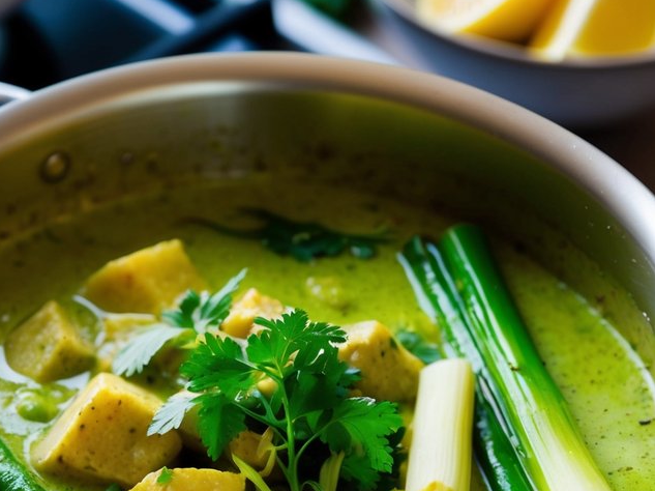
Query: distance from camera to the chopped green vegetable @ (502, 456) in cm? Just the number.
Result: 58.0
Query: Camera distance of point (426, 203) in cm? Just the number.
Result: 66.5
Query: What depth does the camera see the fresh herb bunch @ (292, 412) at in cm? Just the number.
Result: 54.3
Query: From this vantage point, how far off is the yellow tofu chunk @ (106, 435) in cm? Just the number.
Result: 56.5
Query: Depth check: which is nearer the camera, point (647, 91) or point (296, 427)?
Result: point (296, 427)
Query: Where along the depth axis is point (638, 71), counting from the camera in cm? Just the number.
Result: 67.8
Query: How far apart are the chopped green vegetable @ (502, 456) and the fresh herb bunch @ (292, 412) in real space, point to point in cm? Just the number.
Result: 6.7
